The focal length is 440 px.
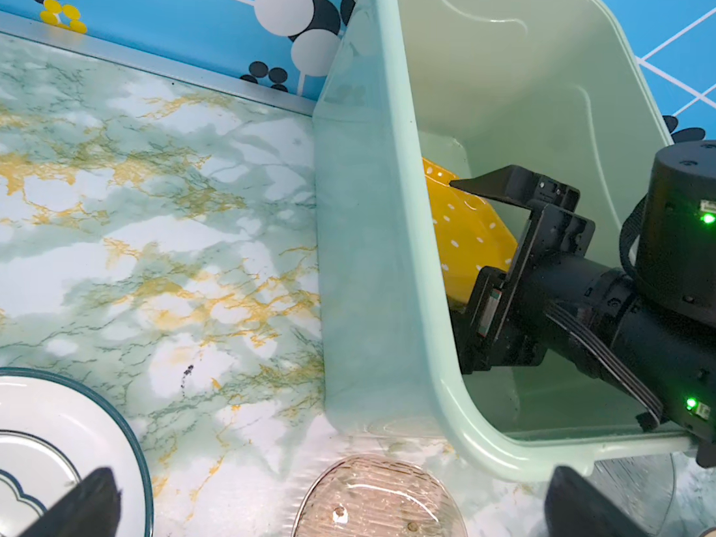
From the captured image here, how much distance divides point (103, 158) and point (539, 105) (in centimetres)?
43.4

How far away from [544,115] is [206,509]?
0.46 metres

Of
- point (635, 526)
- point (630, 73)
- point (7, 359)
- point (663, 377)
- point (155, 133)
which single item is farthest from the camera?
point (630, 73)

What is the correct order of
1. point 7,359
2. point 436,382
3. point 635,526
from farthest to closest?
point 7,359 → point 436,382 → point 635,526

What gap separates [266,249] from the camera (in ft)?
1.25

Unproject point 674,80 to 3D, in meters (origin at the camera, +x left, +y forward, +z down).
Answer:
(-0.365, 0.521, -0.206)

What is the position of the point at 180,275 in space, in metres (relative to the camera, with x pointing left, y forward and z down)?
(0.142, 0.341, 0.004)

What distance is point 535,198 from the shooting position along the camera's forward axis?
28.6 cm

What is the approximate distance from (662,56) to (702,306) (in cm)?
40.4

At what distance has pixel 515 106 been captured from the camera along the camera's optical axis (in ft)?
1.61

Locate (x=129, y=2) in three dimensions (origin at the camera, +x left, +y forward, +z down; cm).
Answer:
(20.9, 37.2, -22.8)

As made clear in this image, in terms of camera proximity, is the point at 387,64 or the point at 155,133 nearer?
the point at 387,64

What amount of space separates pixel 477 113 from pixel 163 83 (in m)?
0.34

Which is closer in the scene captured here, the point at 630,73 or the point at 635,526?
the point at 635,526

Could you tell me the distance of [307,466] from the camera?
33.7 centimetres

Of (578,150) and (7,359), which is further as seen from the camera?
(578,150)

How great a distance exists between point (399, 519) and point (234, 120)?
35.6 centimetres

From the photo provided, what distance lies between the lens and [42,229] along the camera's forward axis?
30.7 centimetres

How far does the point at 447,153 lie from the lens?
0.53 meters

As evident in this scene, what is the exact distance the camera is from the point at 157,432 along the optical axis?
0.987 feet

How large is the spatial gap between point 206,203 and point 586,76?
378mm

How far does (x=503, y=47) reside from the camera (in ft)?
1.40

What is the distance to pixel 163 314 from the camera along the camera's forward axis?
326 millimetres
